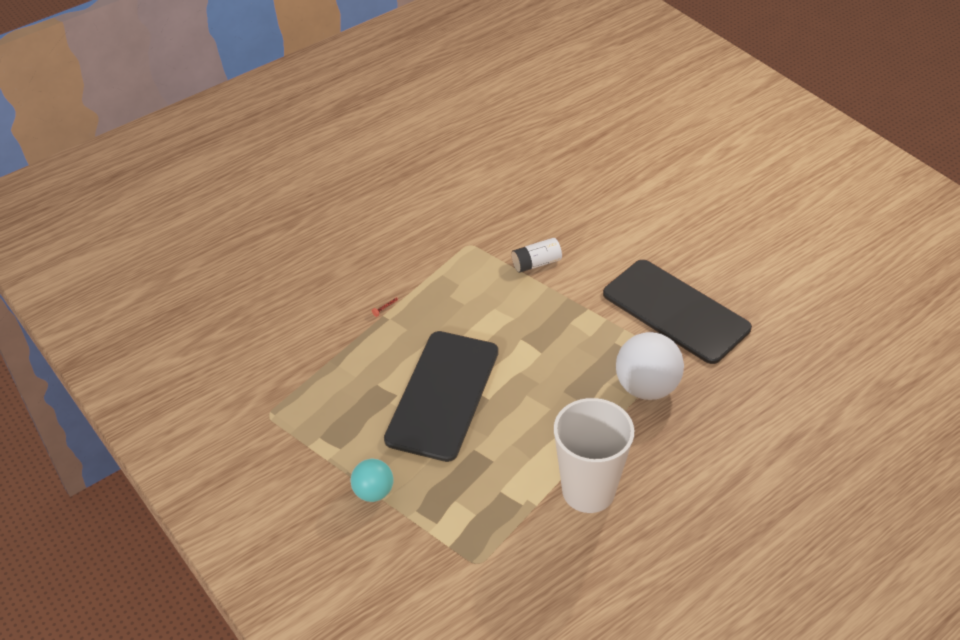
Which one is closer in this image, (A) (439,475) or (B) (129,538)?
(A) (439,475)

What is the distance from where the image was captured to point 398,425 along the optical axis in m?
1.17

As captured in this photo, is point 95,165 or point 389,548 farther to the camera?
point 95,165

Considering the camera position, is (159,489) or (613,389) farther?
(613,389)

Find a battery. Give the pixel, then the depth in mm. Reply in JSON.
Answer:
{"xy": [536, 255], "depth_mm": 1310}

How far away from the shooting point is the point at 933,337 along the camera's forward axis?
4.098 ft

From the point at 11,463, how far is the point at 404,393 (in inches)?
38.87

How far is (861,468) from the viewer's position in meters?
1.14

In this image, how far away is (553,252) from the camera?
4.315 ft

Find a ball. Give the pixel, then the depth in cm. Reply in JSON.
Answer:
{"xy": [649, 366], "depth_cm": 115.2}

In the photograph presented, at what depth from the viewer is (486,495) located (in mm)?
1124

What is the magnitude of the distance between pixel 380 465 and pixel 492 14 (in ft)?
2.64

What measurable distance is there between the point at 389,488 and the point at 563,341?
0.26 meters

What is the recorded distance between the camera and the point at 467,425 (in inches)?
46.11

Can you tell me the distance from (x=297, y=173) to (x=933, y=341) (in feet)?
2.46

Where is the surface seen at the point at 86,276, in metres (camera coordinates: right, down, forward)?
(-0.438, -0.048, 1.332)

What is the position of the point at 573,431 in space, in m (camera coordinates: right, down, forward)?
(0.086, 0.102, 1.098)

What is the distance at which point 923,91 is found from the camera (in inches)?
99.38

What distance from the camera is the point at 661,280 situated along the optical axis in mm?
1301
